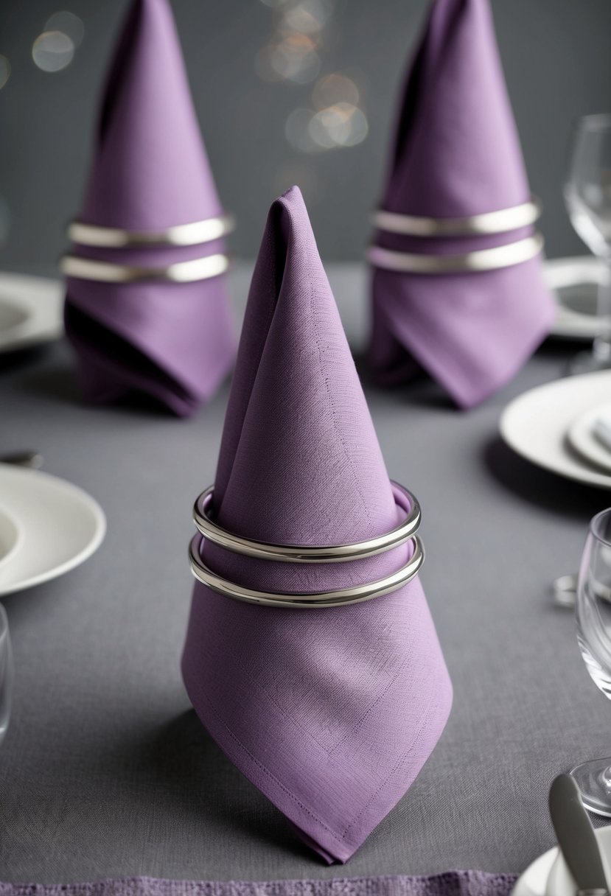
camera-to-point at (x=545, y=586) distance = 59.0 cm
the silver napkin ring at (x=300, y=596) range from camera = 43.4 cm
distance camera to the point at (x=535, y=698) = 51.1 cm
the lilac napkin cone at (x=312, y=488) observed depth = 43.8 cm
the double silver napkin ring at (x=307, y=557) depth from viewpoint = 43.2 cm
